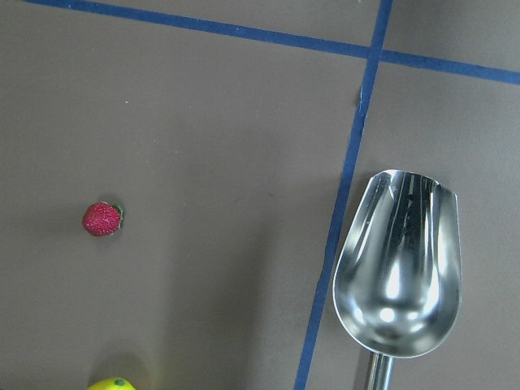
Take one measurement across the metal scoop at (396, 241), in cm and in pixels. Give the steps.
Real size ≈ 15.0 cm
Opposite edges: (396, 170), (396, 357)
Size in pixels = 357 − 170 = 187 px
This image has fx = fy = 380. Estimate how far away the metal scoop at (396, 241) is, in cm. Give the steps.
Depth = focal length × real size ÷ size in pixels = 380 × 15.0 ÷ 187 = 30.5 cm
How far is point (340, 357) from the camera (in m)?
0.34
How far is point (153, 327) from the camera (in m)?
0.36
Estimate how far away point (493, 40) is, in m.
0.31
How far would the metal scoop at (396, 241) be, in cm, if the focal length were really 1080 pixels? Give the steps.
Depth = focal length × real size ÷ size in pixels = 1080 × 15.0 ÷ 187 = 86.6 cm
